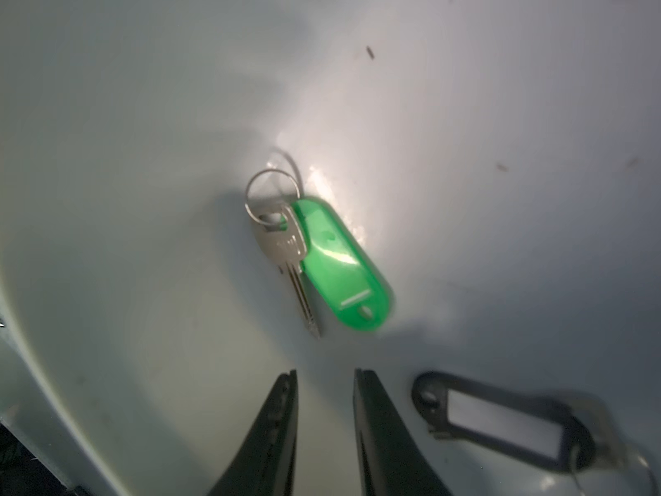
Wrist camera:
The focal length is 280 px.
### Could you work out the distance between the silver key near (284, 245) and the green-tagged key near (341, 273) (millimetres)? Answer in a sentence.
A string stretched from the silver key near (284, 245) to the green-tagged key near (341, 273) would measure 22 millimetres.

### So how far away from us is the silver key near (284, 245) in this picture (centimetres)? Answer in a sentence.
The silver key near (284, 245) is at a depth of 10.0 centimetres.

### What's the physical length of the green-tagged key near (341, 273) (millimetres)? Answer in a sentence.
The maximum extent of the green-tagged key near (341, 273) is roughly 50 millimetres.

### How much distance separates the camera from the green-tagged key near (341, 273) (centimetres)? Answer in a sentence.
The distance between the lens and the green-tagged key near (341, 273) is 9.7 centimetres.

